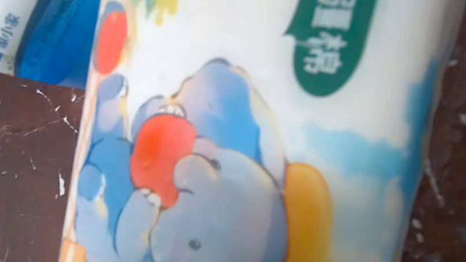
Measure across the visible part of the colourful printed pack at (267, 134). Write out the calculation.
True size: about 8.5 cm
Opposite edges: (85, 104), (422, 160)
Size in the image = sqrt((422 - 85)^2 + (160 - 104)^2) = 342 px
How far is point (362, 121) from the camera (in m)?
0.072
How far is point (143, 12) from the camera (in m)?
0.100
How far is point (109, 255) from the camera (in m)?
0.105
